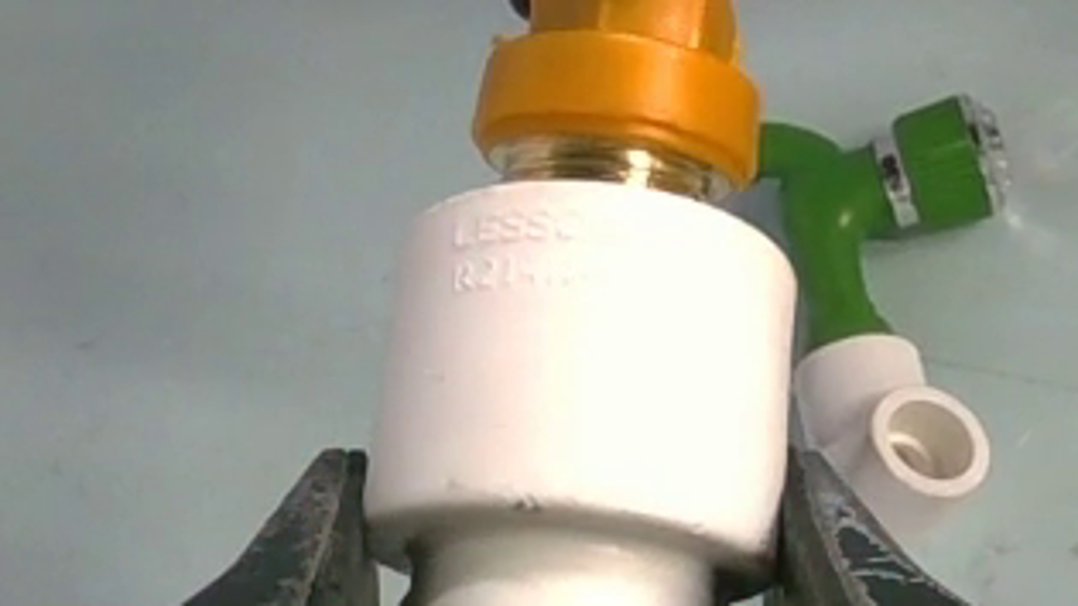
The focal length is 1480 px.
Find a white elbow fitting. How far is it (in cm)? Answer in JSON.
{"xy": [576, 439], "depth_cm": 11.5}
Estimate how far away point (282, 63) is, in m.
0.60
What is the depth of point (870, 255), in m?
0.47
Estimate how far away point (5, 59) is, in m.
0.67
